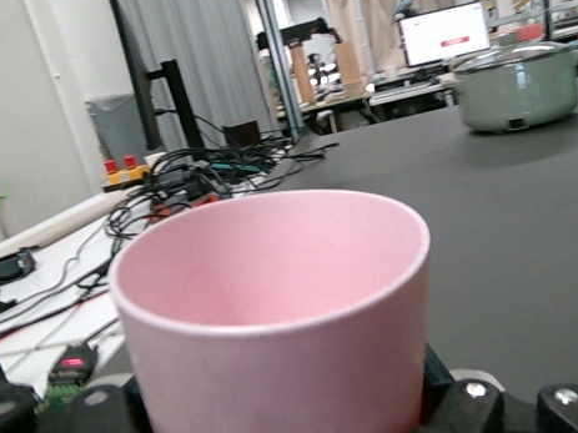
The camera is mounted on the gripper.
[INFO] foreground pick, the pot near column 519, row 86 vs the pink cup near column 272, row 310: The pink cup.
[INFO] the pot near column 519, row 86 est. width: 23.7 centimeters.
